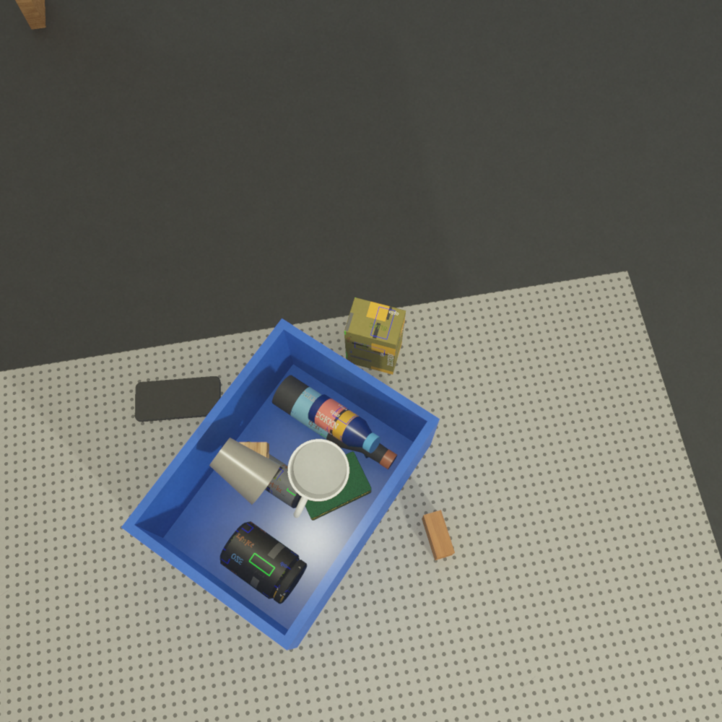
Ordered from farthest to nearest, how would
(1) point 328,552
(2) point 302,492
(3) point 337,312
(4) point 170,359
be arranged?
(3) point 337,312
(4) point 170,359
(1) point 328,552
(2) point 302,492

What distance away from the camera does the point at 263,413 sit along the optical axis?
1.327 meters

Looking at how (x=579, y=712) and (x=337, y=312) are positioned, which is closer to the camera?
(x=579, y=712)

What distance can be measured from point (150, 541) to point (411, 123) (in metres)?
1.641

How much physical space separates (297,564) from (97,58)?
1928mm

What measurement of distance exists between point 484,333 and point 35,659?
0.933 m

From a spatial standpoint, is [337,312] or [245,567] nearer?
[245,567]

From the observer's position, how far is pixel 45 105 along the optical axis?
7.681ft

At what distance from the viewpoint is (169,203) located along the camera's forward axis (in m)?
2.219

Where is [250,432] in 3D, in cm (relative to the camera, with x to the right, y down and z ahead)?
(-19.3, 12.6, 131.5)

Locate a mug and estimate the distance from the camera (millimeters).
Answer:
(317, 471), 1198 millimeters

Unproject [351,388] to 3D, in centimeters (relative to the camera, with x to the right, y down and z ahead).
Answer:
(-1.5, 4.7, 125.5)

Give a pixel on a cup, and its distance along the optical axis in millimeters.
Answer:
(244,469), 1106 millimeters

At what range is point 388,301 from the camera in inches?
82.99

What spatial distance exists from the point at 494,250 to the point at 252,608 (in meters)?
1.362

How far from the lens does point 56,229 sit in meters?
2.192

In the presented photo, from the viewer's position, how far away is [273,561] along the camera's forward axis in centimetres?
116.3

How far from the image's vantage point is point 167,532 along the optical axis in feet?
4.122

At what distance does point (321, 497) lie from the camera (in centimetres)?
113.4
